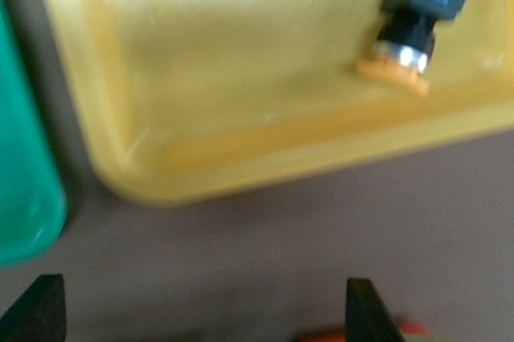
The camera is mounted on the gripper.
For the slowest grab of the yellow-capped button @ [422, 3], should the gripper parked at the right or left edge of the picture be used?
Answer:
left
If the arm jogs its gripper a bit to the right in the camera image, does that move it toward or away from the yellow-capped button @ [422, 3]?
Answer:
toward
